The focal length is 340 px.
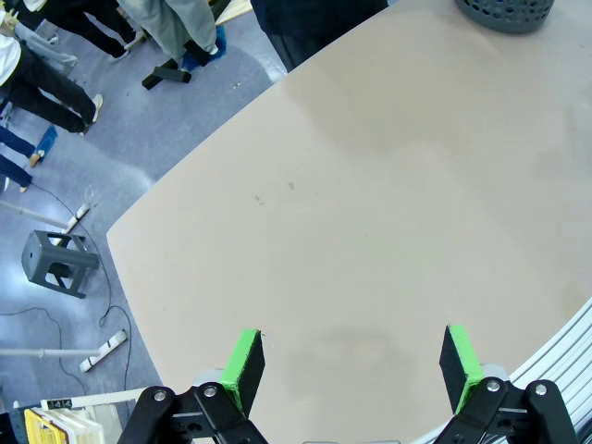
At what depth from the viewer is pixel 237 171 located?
0.541 metres

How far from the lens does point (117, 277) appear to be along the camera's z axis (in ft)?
5.720

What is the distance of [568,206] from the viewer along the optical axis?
0.355 meters

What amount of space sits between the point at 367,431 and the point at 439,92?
0.503 metres

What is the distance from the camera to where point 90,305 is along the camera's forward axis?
179.2 cm

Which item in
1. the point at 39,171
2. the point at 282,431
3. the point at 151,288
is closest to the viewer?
the point at 282,431

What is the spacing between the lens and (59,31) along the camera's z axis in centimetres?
318.8

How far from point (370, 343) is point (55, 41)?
16.200ft

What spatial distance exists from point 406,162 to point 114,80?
263.6 cm

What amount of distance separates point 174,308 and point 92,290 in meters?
1.692

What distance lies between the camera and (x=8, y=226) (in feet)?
8.129

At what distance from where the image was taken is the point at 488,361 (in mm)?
354

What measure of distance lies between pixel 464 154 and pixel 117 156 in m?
2.128

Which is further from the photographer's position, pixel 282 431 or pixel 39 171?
pixel 39 171

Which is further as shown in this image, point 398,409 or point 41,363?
point 41,363

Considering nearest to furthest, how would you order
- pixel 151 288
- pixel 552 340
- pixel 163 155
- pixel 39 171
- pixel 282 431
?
pixel 552 340, pixel 282 431, pixel 151 288, pixel 163 155, pixel 39 171

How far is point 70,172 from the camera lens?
216.1 centimetres

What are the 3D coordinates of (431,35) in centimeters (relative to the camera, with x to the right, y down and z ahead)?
(23.5, -33.0, 47.9)

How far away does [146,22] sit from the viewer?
1.496m

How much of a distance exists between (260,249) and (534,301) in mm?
396

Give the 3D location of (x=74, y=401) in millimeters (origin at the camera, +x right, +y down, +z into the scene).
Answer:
(-998, 792, 1128)

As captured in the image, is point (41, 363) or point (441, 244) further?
point (41, 363)

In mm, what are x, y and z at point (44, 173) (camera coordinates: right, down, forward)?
(-2203, -469, 2337)
